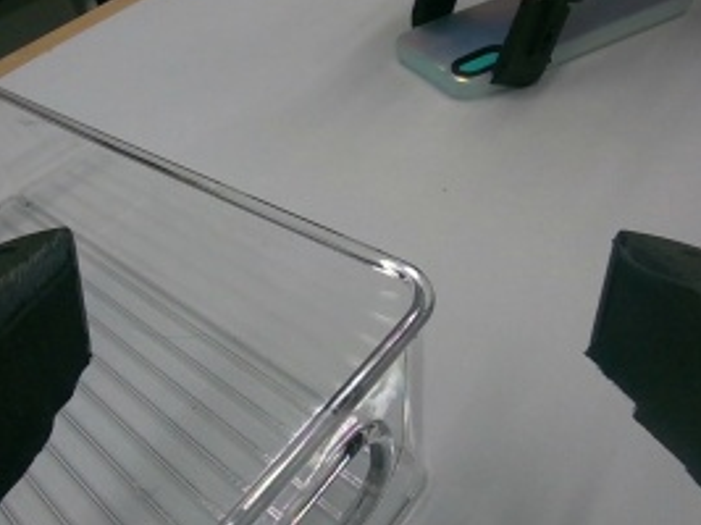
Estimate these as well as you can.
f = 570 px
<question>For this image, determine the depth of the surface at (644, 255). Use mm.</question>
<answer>82 mm</answer>
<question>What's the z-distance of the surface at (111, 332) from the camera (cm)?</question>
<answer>20.5 cm</answer>
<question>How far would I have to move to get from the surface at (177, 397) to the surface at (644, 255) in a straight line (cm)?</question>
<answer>14.6 cm</answer>
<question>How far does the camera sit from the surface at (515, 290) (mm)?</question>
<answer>199 mm</answer>
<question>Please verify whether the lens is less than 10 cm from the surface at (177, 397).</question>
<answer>nope</answer>
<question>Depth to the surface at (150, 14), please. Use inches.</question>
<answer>17.6 in</answer>
